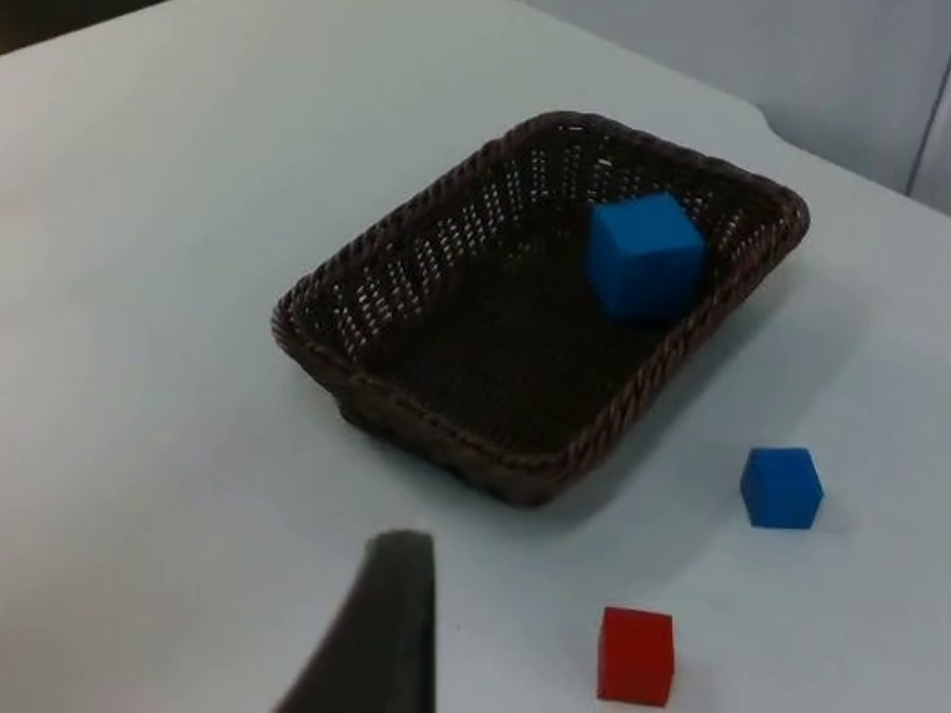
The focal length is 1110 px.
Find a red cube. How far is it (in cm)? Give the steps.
Pixel: (636, 653)
Edges: (598, 654), (674, 660)
Size in pixels = sqrt((674 - 598)^2 + (660 - 654)^2) = 76 px
Real size: about 3.2 cm
Depth = focal length * real size / size in pixels = 1110 * 3.2 / 76 = 46.7 cm
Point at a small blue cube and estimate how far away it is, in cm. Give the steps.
Pixel: (784, 487)
Edges: (740, 488), (822, 488)
Size in pixels = 822 - 740 = 82 px
Real size: about 4.0 cm
Depth = focal length * real size / size in pixels = 1110 * 4.0 / 82 = 54.1 cm
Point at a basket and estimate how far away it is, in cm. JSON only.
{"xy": [306, 320], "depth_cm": 59.0}
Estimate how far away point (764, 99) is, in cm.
87.4
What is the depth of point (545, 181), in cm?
73.4
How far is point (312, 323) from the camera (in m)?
0.594
